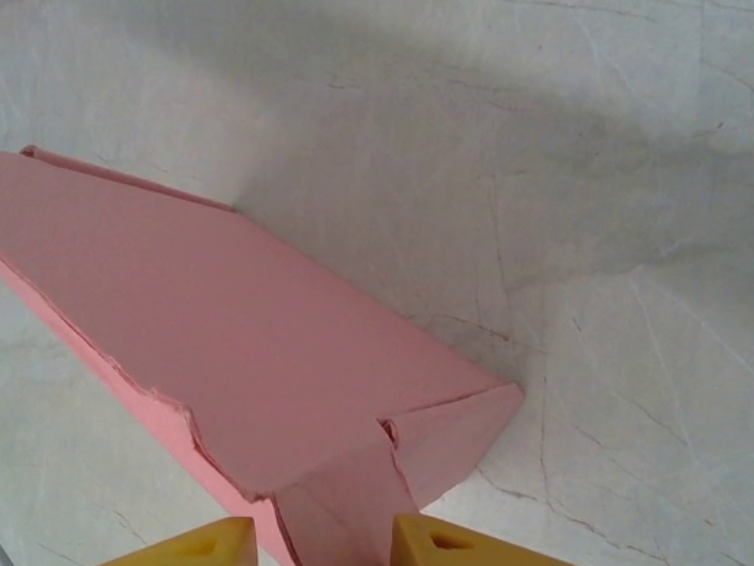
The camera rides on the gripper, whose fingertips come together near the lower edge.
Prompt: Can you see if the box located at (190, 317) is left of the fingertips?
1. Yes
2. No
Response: 1. Yes

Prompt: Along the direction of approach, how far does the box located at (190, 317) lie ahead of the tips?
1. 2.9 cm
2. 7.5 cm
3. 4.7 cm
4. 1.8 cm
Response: 3. 4.7 cm

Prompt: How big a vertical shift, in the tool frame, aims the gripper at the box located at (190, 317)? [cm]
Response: Up: 2.0 cm.

